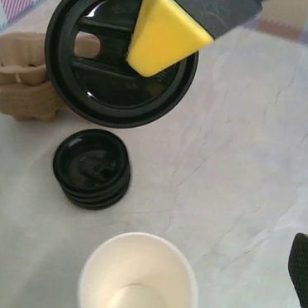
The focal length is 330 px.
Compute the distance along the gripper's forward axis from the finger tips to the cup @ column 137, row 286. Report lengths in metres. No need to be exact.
0.17m
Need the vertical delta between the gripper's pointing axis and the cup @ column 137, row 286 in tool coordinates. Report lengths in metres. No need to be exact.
Down 0.23m
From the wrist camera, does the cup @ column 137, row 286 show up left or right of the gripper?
Right
